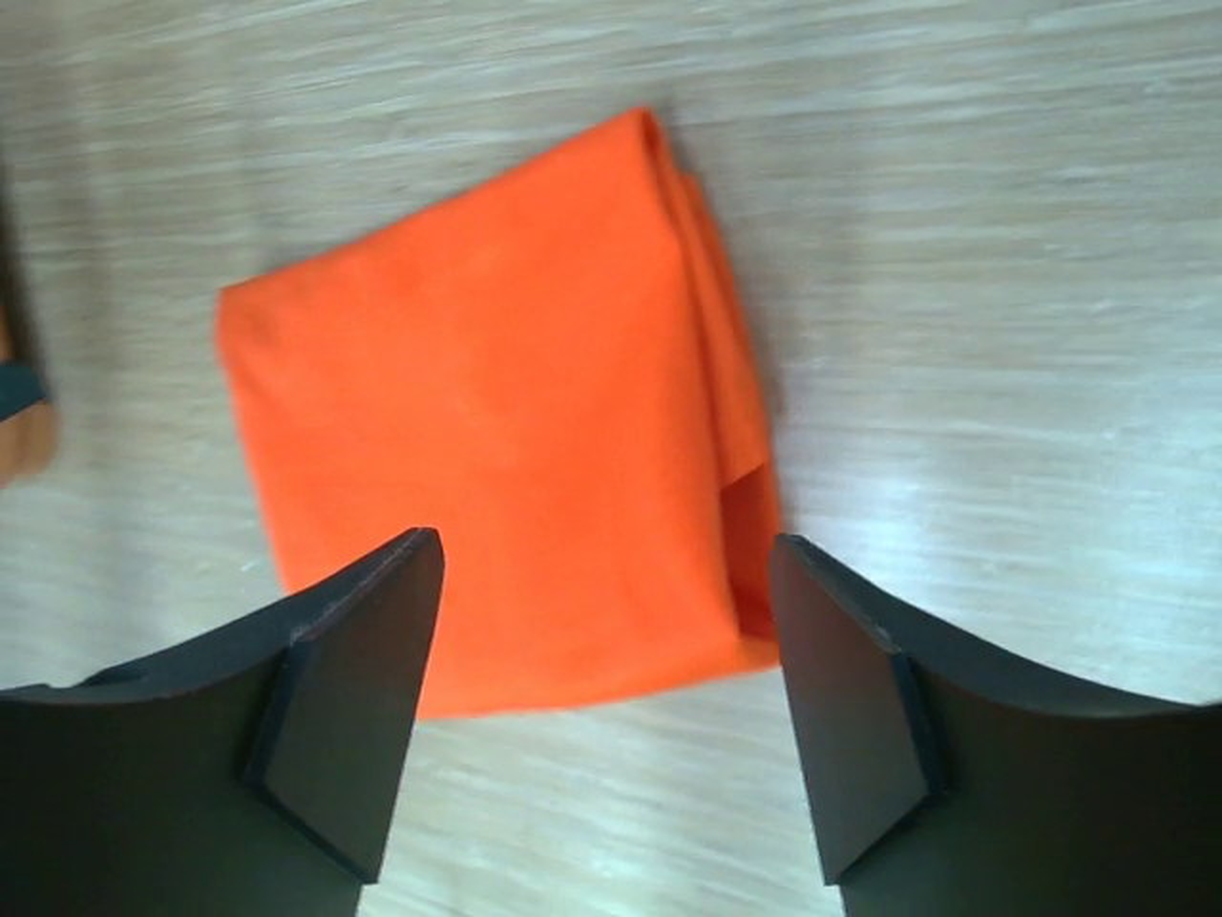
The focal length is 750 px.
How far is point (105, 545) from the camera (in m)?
0.475
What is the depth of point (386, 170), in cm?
32.9
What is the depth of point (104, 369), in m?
0.438
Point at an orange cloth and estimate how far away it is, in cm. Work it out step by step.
Position in the image: (516, 371)
Opposite edges: (445, 203), (579, 703)
Size in the image = sqrt((579 - 445)^2 + (703 - 203)^2) = 518 px
Actual size ≈ 21.0 cm
Distance from the camera = focal length * actual size / size in the image = 750 * 21.0 / 518 = 30.4 cm
